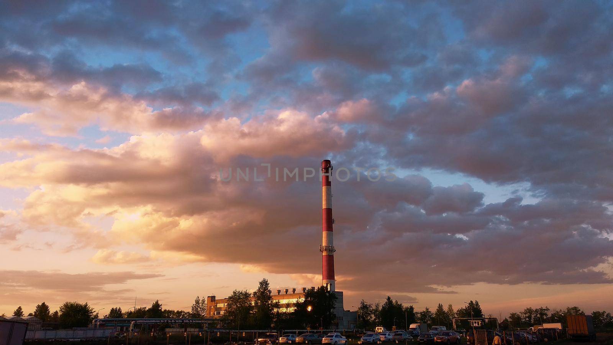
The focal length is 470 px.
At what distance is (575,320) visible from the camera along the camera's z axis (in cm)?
6594

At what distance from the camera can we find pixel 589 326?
6425cm

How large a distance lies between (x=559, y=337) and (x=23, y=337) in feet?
241

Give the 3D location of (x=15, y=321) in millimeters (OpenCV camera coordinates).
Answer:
(-20129, 10283, 32281)

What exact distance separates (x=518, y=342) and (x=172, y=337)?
48978mm

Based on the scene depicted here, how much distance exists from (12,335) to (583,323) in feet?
221

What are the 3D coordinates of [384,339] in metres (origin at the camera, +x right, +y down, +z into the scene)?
(11.70, 25.10, 70.12)

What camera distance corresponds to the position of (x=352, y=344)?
65.9 meters

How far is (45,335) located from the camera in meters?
65.8

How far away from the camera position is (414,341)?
69312 millimetres

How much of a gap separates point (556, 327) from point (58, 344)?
7523cm

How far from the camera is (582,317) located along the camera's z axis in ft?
212

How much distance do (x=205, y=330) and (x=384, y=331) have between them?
105ft

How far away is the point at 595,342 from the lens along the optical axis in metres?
60.8

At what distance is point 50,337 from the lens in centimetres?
6562

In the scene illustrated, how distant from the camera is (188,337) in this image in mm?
74125

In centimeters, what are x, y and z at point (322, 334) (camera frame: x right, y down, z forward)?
(254, 2530, 7288)

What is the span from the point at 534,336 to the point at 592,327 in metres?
8.02

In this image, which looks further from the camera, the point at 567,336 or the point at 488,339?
the point at 567,336
